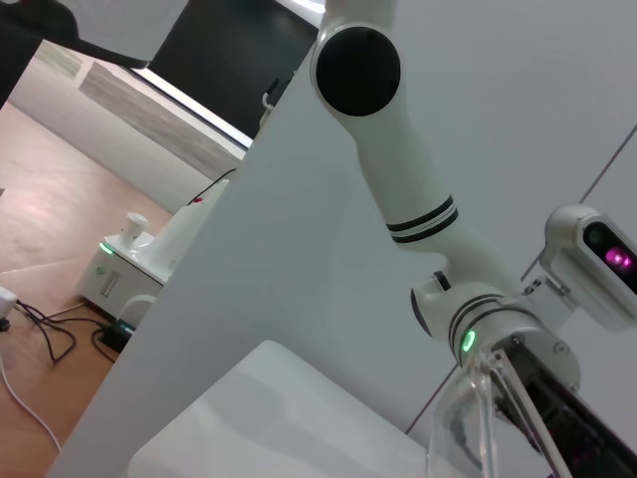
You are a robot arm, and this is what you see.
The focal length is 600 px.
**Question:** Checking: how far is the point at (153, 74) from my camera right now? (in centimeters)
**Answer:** About 477.6 cm from the camera.

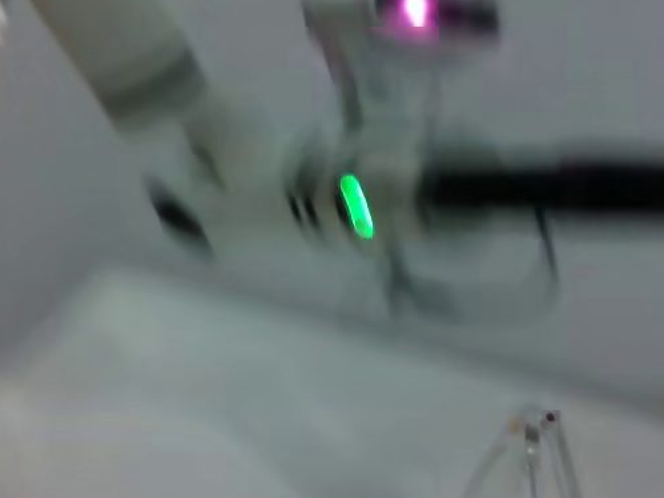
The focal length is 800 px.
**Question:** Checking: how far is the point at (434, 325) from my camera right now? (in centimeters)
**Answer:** About 75.2 cm from the camera.

